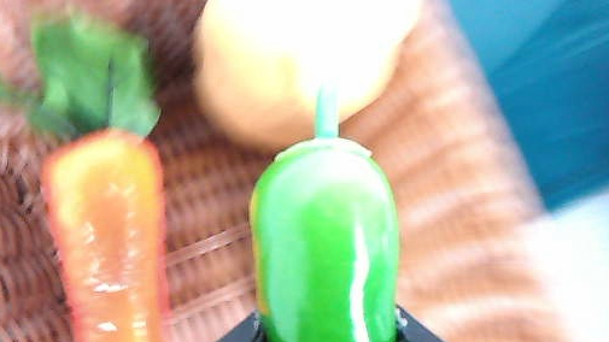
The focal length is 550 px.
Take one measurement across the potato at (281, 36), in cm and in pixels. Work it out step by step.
Actual size ~ 7.7 cm
Edges: (195, 36), (405, 36)
Size in pixels = 405 - 195 = 210 px
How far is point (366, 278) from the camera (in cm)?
10.1
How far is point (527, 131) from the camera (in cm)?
27.8
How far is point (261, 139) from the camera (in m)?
0.21
